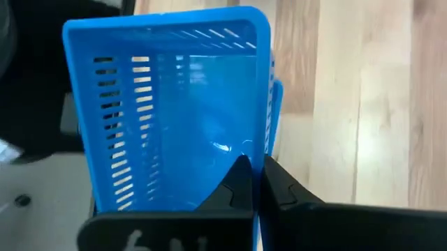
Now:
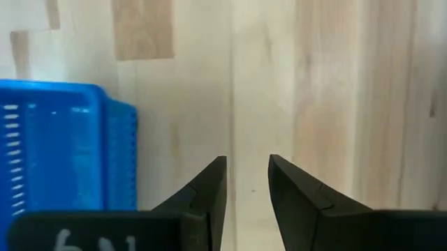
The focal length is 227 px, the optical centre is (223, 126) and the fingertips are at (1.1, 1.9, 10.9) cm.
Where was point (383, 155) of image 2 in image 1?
out of view
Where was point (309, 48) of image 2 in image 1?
[422, 116]
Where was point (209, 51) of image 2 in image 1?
[338, 115]
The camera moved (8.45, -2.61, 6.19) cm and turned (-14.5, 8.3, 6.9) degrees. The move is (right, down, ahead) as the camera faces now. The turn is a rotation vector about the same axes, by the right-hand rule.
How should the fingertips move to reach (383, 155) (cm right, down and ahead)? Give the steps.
In image 1: out of view, so can't triangulate
Estimated depth ≈ 15.6 cm
Right of the camera = (x - centre x) × depth / focal length = (383 - 223) × 15.6 / 227 = 11.0 cm
Down from the camera = (y - centre y) × depth / focal length = (155 - 126) × 15.6 / 227 = 2.0 cm
Offset = (right, down, depth) - fingertips = (11.0, 2.0, 15.6) - (1.1, 1.9, 10.9) = (9.9, 0.1, 4.7) cm
Between the fingers? no
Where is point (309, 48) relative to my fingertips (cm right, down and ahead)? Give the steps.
In image 1: (422, 116)
Lens distortion: small
Without the rotation = (422, 116) rotated by (14.5, -8.3, -6.9) degrees = (373, 40)
Disparity in x = 373 - 309 = 64 px
Pixels from centre = 373 - 223 = 150 px
Depth = (focal length × move right - pixels from centre × move ahead) / disparity = (227 × 8.45 - 150 × 6.19) / 64 = (1918.15 - 928.5) / 64 = 989.65 / 64 = 15.5 cm
Right of the camera = (x - centre x) × depth / focal length = (309 - 223) × 15.5 / 227 = 5.9 cm
Down from the camera = (y - centre y) × depth / focal length = (48 - 126) × 15.5 / 227 = -5.3 cm
Offset = (right, down, depth) - fingertips = (5.9, -5.3, 15.5) - (1.1, 1.9, 10.9) = (4.8, -7.2, 4.6) cm
Between the fingers? no
